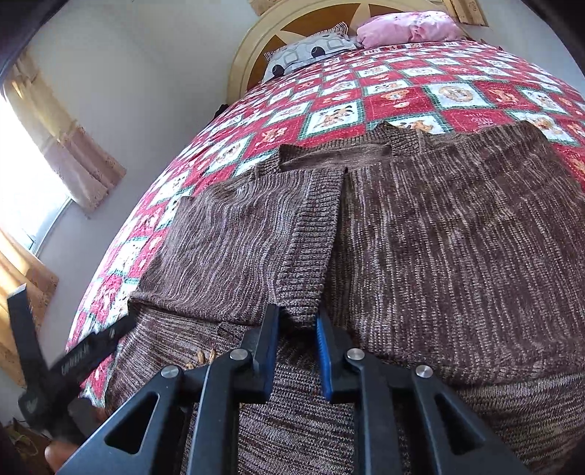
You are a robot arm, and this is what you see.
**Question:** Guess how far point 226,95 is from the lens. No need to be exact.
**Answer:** around 1.52 metres

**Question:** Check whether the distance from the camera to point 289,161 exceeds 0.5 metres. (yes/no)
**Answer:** no

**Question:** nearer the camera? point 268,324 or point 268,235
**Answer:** point 268,324

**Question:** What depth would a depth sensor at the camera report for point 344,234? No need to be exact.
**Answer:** around 0.13 metres

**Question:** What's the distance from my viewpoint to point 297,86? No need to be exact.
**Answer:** around 0.59 metres

